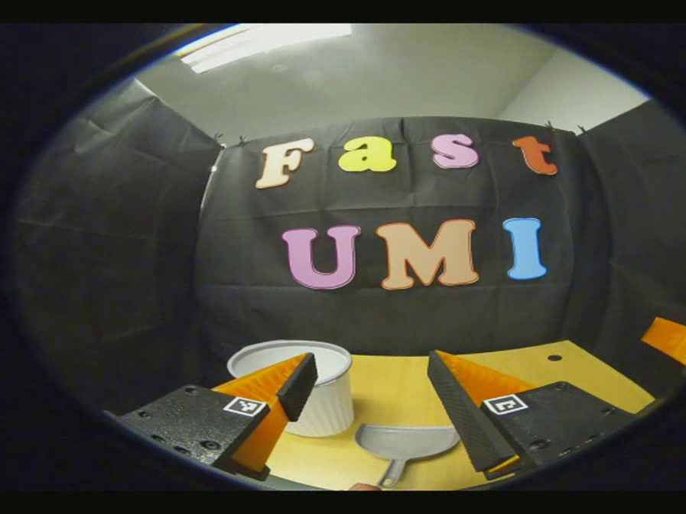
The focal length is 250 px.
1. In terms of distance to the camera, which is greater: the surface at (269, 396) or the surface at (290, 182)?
surface at (290, 182)
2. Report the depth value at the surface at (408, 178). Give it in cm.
69.3
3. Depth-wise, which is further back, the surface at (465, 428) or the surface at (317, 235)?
surface at (317, 235)
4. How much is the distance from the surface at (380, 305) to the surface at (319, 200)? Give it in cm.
41.9
